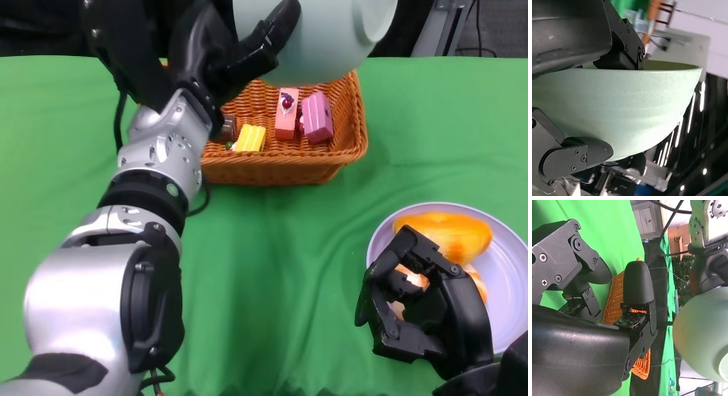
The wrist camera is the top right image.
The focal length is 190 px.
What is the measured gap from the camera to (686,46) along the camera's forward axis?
1271mm

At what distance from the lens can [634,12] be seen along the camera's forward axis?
773 millimetres

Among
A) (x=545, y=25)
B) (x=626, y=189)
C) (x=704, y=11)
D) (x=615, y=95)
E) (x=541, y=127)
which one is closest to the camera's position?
(x=545, y=25)

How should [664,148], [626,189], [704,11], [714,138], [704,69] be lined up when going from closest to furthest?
[704,69]
[704,11]
[626,189]
[714,138]
[664,148]

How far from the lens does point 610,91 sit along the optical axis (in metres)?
0.12

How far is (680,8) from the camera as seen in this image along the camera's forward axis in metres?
1.69

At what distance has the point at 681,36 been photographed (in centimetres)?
128.1

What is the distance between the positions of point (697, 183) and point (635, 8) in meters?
4.90

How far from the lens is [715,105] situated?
5.51m

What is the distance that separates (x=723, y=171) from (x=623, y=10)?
4.47m

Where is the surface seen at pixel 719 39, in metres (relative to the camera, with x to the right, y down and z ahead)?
(0.810, -0.531, 1.792)

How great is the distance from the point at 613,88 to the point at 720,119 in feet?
17.49

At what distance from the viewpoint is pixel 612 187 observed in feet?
10.16

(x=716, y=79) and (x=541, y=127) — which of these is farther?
(x=716, y=79)

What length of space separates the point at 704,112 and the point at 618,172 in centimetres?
385.9

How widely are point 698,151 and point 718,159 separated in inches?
48.87

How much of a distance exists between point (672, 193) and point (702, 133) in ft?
7.06

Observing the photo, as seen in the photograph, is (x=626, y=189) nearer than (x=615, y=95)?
No

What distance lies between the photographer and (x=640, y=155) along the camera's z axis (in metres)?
2.10

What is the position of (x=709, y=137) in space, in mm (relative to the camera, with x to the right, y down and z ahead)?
(2075, 1048, 5067)

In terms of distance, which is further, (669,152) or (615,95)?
(669,152)

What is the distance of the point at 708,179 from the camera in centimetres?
430.2

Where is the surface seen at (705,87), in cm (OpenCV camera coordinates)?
(212.9, -30.2, 548.1)
